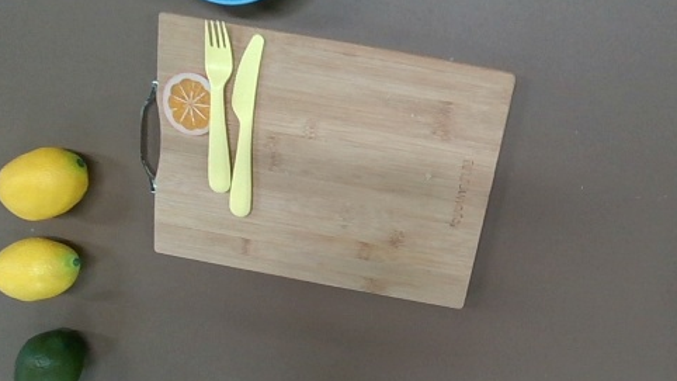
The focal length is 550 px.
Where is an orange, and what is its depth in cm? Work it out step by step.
Location: (186, 90)
Edge pixels: (186, 73), (186, 132)
Size in pixels = 132 - 73 = 59 px
True size ≈ 5.5 cm
Distance = focal length * true size / size in pixels = 550 * 5.5 / 59 = 51.3 cm
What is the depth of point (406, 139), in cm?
51.2
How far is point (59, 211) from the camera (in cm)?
53.3
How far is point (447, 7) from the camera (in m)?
0.483
